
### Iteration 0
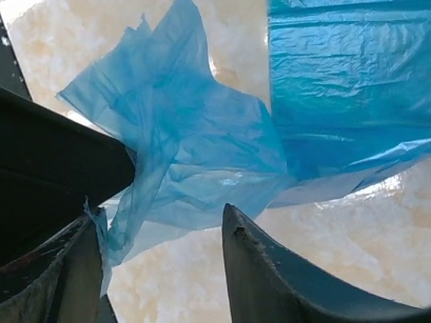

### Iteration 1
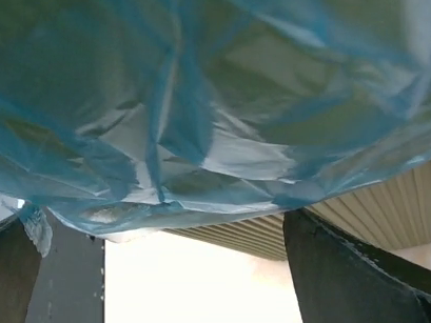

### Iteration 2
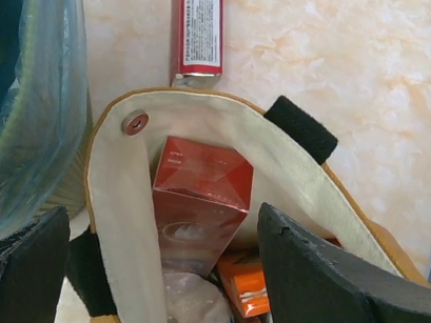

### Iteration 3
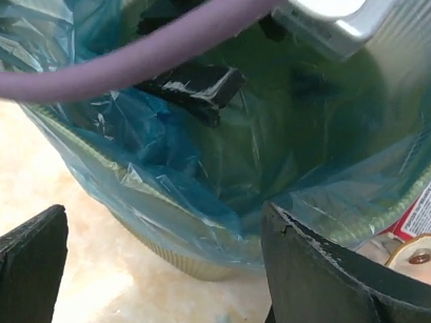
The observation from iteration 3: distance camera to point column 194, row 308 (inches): 17.3
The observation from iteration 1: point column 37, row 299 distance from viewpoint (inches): 15.6
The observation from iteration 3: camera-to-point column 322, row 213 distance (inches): 7.5
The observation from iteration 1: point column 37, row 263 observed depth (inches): 5.2
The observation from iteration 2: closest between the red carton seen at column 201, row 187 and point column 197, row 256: red carton seen at column 201, row 187
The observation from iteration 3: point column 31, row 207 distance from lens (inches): 18.1
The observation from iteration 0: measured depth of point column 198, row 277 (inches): 13.7
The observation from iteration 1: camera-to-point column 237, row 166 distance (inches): 3.7
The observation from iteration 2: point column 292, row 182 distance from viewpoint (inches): 7.7
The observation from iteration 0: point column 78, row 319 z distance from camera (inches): 3.7
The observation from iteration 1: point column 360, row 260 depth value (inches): 3.9
